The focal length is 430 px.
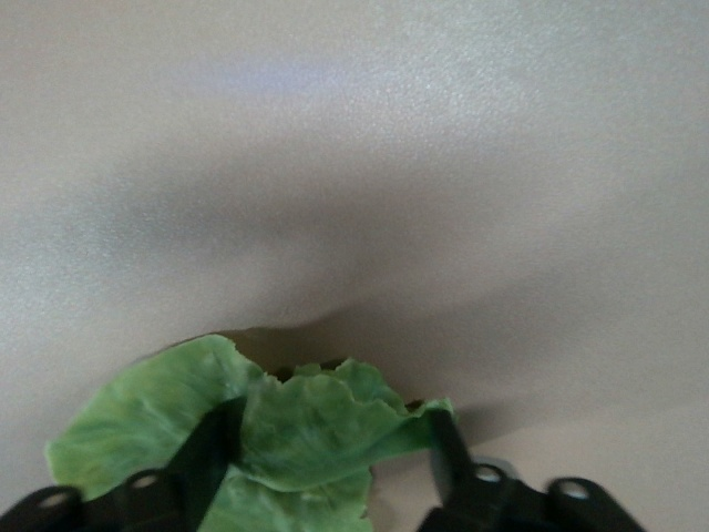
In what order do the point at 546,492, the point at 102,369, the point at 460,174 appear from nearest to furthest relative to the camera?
the point at 546,492, the point at 460,174, the point at 102,369

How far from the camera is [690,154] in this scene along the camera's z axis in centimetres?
12.4

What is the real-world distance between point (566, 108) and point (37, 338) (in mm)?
187

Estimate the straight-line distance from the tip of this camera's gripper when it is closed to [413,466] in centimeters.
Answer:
3.5

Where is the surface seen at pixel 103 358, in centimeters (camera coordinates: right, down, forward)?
(-8.9, 3.2, 14.9)

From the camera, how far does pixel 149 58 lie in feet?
0.399

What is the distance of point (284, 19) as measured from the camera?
118mm

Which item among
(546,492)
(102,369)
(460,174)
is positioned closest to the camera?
(546,492)

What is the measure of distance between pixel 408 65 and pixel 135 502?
0.132m

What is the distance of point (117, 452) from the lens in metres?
0.145

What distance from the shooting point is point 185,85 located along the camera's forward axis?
123mm

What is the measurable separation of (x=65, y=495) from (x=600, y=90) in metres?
0.175

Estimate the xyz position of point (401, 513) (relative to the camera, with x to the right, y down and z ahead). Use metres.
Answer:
(0.017, 0.095, 0.164)

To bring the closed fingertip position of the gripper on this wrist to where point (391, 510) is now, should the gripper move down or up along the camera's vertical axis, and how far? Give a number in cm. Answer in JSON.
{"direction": "down", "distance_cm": 3.4}

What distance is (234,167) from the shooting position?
5.09 inches

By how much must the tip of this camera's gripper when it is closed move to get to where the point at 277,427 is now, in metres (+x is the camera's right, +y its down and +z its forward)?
(-0.014, -0.011, -0.032)

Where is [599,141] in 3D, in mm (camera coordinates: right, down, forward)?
(70, -37, 123)

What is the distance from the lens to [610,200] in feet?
0.420

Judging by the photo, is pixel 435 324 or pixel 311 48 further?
pixel 435 324

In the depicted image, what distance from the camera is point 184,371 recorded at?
13.9cm

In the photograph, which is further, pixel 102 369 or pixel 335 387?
pixel 102 369

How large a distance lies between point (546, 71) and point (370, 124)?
5.1 centimetres

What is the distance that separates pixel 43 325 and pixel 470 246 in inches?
5.76

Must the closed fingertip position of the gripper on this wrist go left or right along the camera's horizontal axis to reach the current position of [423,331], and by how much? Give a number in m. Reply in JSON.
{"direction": "right", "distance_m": 0.033}

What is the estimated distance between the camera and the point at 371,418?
130mm

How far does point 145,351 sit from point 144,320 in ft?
0.038
